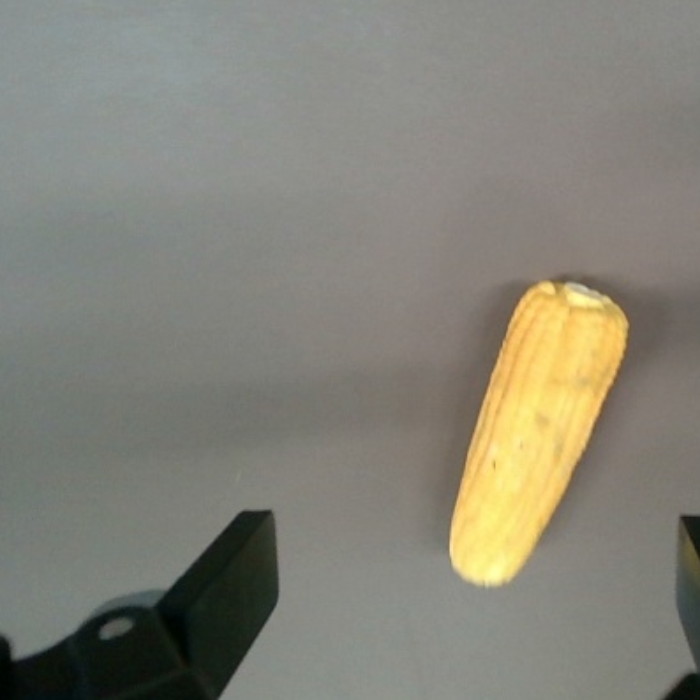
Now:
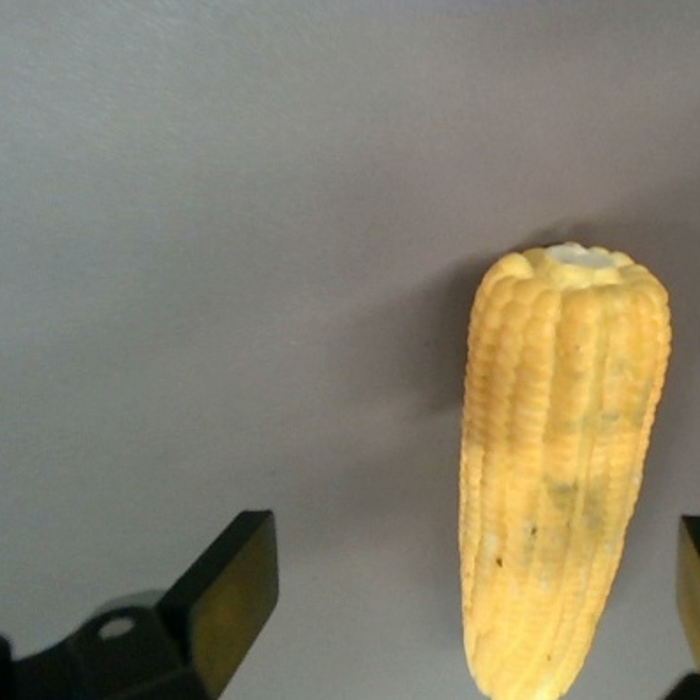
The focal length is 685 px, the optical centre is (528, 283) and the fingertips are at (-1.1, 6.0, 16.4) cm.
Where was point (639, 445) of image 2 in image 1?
[594, 407]
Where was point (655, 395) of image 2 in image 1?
[609, 381]
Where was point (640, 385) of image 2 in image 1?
[602, 370]
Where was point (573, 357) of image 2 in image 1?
[570, 342]
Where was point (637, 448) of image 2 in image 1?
[593, 408]
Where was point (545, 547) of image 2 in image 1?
[525, 457]
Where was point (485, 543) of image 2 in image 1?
[488, 451]
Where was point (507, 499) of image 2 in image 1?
[510, 421]
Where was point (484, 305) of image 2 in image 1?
[524, 305]
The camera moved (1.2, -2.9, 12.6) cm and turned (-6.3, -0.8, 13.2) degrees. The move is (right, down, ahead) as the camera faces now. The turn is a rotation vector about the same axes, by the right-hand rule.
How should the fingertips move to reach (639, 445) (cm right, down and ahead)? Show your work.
In image 1: (594, 407)
Lens distortion: small
Without the rotation = (594, 407) rotated by (6.3, 0.8, -13.2) degrees = (620, 312)
Shift in y = 312 - 445 = -133 px
Pixels from centre = 312 - 283 = 29 px
Depth = (focal length * move down - pixels from centre * move ahead) / shift = (685 * (-2.9) - 29 * 12.6) / (-133) = (-1986.5 - 365.4) / (-133) = -2351.9 / (-133) = 17.7 cm
Right of the camera = (x - centre x) * depth / focal length = (639 - 528) * 17.7 / 685 = 2.9 cm
Down from the camera = (y - centre y) * depth / focal length = (445 - 283) * 17.7 / 685 = 4.2 cm
From the fingertips = (right, down, depth) - fingertips = (2.9, 4.2, 17.7) - (-1.1, 6.0, 16.4) = (4.0, -1.8, 1.3) cm
Between the fingers? maybe
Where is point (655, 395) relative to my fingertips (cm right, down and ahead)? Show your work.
In image 1: (609, 381)
Lens distortion: small
Without the rotation = (609, 381) rotated by (6.3, 0.8, -13.2) degrees = (629, 284)
Shift in y = 284 - 395 = -111 px
Pixels from centre = 284 - 283 = 1 px
Depth = (focal length * move down - pixels from centre * move ahead) / shift = (685 * (-2.9) - 1 * 12.6) / (-111) = (-1986.5 - 12.6) / (-111) = -1999.1 / (-111) = 18.0 cm
Right of the camera = (x - centre x) * depth / focal length = (655 - 528) * 18.0 / 685 = 3.3 cm
Down from the camera = (y - centre y) * depth / focal length = (395 - 283) * 18.0 / 685 = 2.9 cm
From the fingertips = (right, down, depth) - fingertips = (3.3, 2.9, 18.0) - (-1.1, 6.0, 16.4) = (4.4, -3.1, 1.6) cm
Between the fingers? no
